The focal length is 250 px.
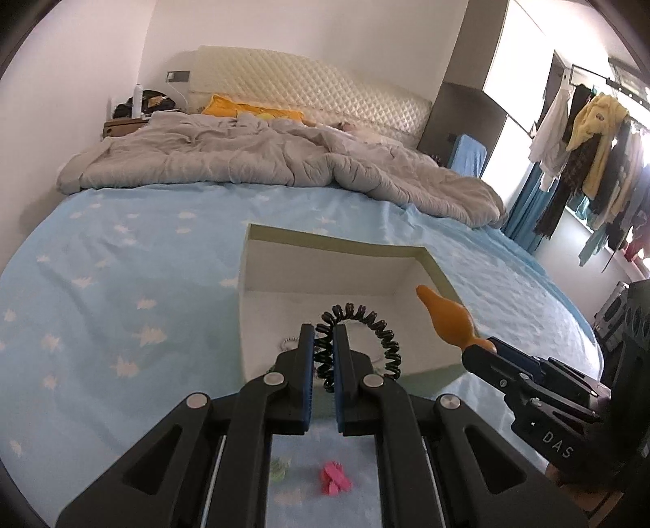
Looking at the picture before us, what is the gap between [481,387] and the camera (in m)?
0.293

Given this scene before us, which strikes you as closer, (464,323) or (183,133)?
(464,323)

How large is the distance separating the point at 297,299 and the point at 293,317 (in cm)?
3.2

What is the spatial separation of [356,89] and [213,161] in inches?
53.25

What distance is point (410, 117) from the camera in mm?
1539

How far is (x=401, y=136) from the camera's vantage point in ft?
5.345

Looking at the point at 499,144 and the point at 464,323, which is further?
the point at 499,144

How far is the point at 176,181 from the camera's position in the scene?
0.481 meters

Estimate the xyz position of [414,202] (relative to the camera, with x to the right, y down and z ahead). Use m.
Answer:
(0.278, -0.198, 0.703)

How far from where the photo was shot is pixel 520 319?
0.456m

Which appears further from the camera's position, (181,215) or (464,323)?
(181,215)

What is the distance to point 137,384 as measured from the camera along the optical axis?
0.183 m

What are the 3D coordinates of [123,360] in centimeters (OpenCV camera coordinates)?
(-21.8, 10.2, 19.5)

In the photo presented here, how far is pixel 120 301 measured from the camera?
24.4 cm

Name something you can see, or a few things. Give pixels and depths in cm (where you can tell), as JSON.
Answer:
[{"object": "pink clip", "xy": [334, 479], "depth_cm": 16.2}, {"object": "green clip", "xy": [280, 471], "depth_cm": 16.3}, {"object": "black coiled hair tie", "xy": [386, 337]}, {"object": "blue star-print sheet", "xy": [102, 293]}, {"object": "green box", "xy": [437, 270], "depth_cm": 30.2}]

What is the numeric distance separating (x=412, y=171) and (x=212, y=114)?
1.085 meters

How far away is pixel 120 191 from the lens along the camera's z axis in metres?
0.414

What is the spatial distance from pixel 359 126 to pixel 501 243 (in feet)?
4.008
